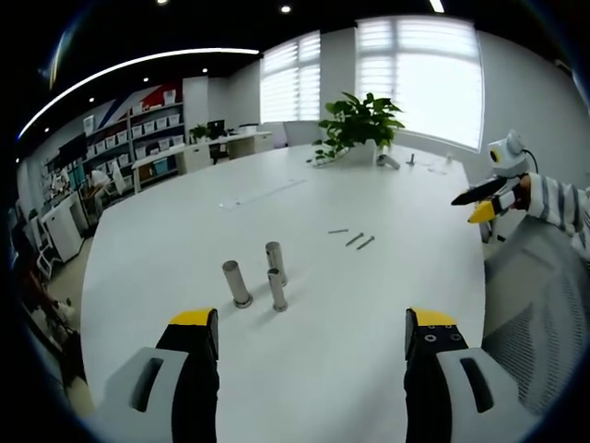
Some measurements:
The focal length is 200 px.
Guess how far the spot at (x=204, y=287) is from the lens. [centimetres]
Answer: About 25.1 centimetres
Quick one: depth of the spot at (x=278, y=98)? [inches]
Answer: About 130.9 inches
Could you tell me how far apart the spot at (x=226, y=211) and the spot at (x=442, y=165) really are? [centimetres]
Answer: About 134.8 centimetres
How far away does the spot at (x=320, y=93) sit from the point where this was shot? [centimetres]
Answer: About 259.7 centimetres
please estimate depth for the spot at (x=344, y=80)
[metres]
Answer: About 2.235 metres
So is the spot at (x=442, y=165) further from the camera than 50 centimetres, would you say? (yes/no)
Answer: Yes
